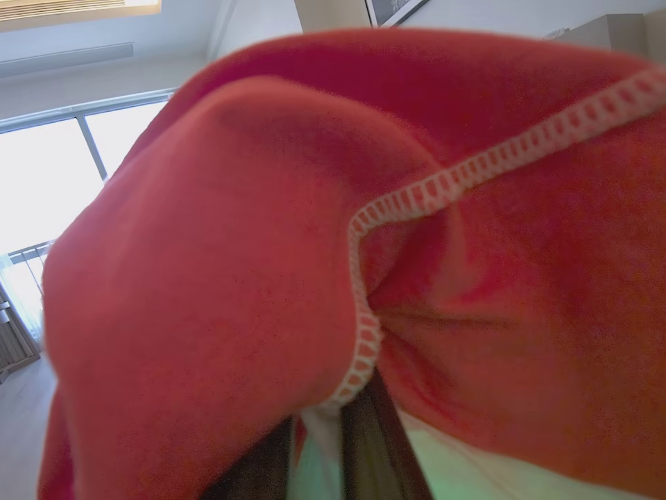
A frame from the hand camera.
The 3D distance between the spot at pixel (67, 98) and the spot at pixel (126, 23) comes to 0.84 meters.
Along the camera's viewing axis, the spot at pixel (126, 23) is 2.42 meters out.
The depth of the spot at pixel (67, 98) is 2.67 meters.
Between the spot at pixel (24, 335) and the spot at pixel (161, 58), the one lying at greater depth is the spot at pixel (161, 58).
